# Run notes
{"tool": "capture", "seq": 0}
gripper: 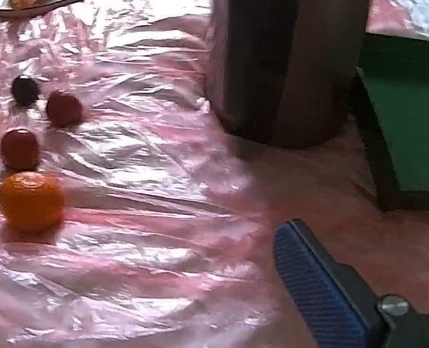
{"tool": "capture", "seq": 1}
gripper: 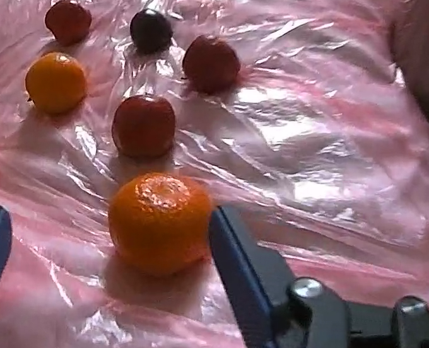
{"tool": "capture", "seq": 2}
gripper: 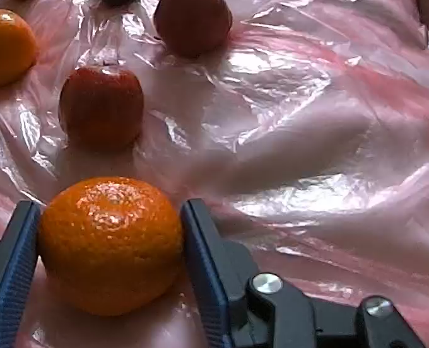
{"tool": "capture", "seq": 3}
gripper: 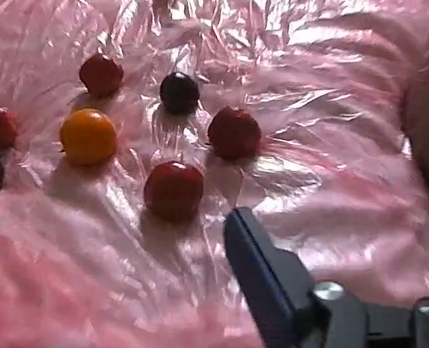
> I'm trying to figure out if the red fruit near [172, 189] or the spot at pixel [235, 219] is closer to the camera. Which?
The spot at pixel [235, 219]
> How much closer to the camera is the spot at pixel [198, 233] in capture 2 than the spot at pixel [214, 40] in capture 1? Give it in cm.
10.1 cm
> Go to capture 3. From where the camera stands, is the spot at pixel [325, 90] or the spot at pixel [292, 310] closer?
The spot at pixel [292, 310]
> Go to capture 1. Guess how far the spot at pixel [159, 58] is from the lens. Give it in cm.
About 23.4 cm
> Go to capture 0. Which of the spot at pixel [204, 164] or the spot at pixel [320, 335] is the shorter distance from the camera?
The spot at pixel [320, 335]
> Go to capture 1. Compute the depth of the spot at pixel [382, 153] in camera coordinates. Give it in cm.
About 18.9 cm
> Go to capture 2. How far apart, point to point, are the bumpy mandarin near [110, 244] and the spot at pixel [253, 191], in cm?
About 4.8 cm
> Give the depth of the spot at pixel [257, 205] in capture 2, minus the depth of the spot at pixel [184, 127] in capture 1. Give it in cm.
-8.0 cm
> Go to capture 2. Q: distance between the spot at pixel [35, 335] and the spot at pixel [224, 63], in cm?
About 11.8 cm
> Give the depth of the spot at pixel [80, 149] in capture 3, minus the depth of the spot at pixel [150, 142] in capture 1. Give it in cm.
4.9 cm
